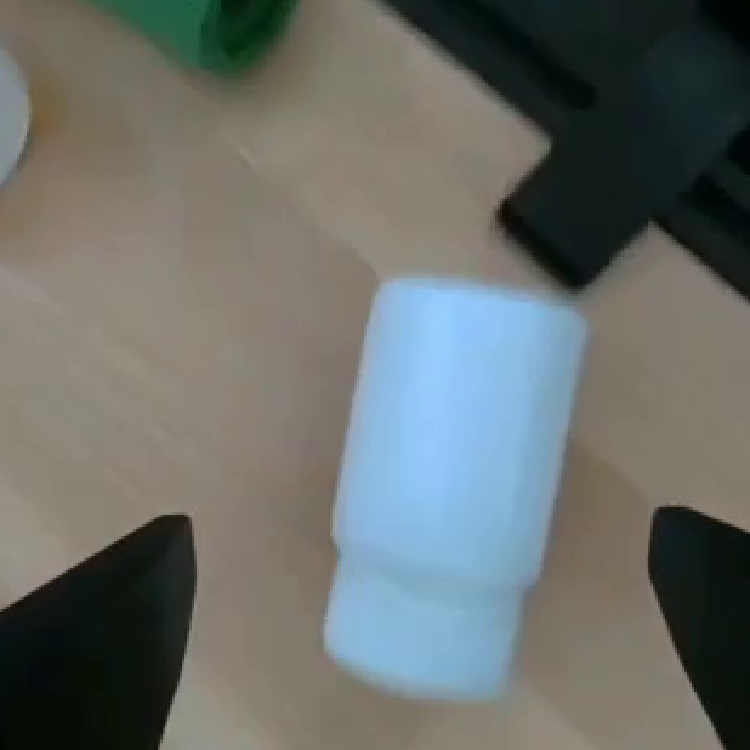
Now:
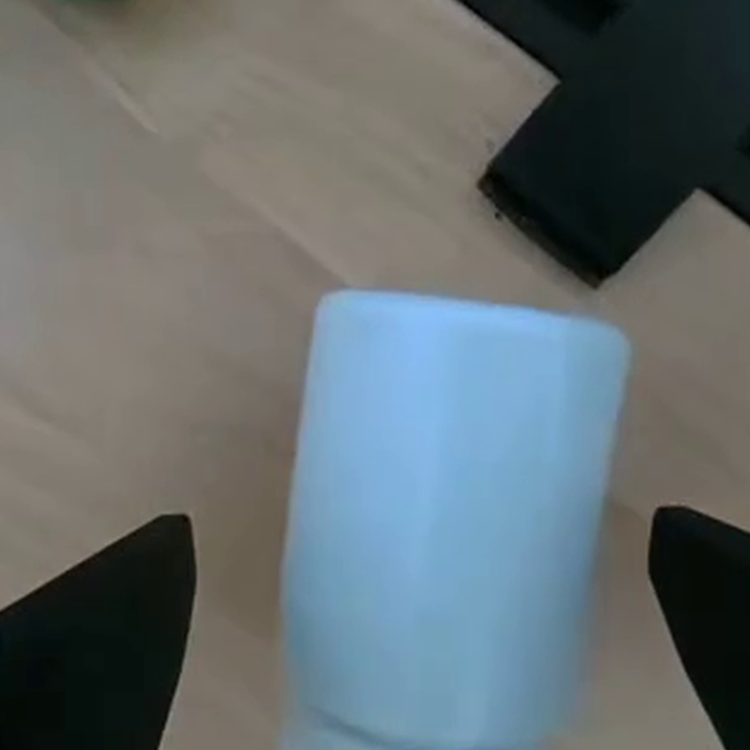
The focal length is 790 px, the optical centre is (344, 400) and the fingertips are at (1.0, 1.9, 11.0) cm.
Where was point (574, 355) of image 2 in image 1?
[542, 328]
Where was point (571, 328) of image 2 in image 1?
[542, 311]
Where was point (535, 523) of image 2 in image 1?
[511, 442]
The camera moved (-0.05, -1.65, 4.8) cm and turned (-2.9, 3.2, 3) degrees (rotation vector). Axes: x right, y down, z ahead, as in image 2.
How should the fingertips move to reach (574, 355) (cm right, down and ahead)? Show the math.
Same point in image 1: (542, 328)
Lens distortion: small
Corrected for the turn = (542, 328) rotated by (2.9, -3.2, -3) degrees = (492, 280)
Shift in x = 492 - 574 = -82 px
Pixels from centre = 492 - 344 = 148 px
Depth = (focal length * move right - pixels from centre * move ahead) / shift = (790 * (-0.05) - 148 * 4.8) / (-82) = (-39.5 - 710.4) / (-82) = -749.9 / (-82) = 9.1 cm
Right of the camera = (x - centre x) * depth / focal length = (574 - 344) * 9.1 / 790 = 2.6 cm
Down from the camera = (y - centre y) * depth / focal length = (355 - 400) * 9.1 / 790 = -0.5 cm
From the fingertips = (right, down, depth) - fingertips = (2.6, -0.5, 9.1) - (1.0, 1.9, 11.0) = (1.6, -2.4, -1.9) cm
If I closed now, would that point be between the fingertips? no
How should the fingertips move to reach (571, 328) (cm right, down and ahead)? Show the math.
Same point in image 1: (542, 311)
Lens distortion: small
Corrected for the turn = (542, 311) rotated by (2.9, -3.2, -3) degrees = (491, 263)
Shift in x = 491 - 571 = -80 px
Pixels from centre = 491 - 344 = 147 px
Depth = (focal length * move right - pixels from centre * move ahead) / shift = (790 * (-0.05) - 147 * 4.8) / (-80) = (-39.5 - 705.6) / (-80) = -745.1 / (-80) = 9.3 cm
Right of the camera = (x - centre x) * depth / focal length = (571 - 344) * 9.3 / 790 = 2.7 cm
Down from the camera = (y - centre y) * depth / focal length = (328 - 400) * 9.3 / 790 = -0.8 cm
From the fingertips = (right, down, depth) - fingertips = (2.7, -0.8, 9.3) - (1.0, 1.9, 11.0) = (1.7, -2.7, -1.7) cm
If I closed now, would that point be between the fingertips? no
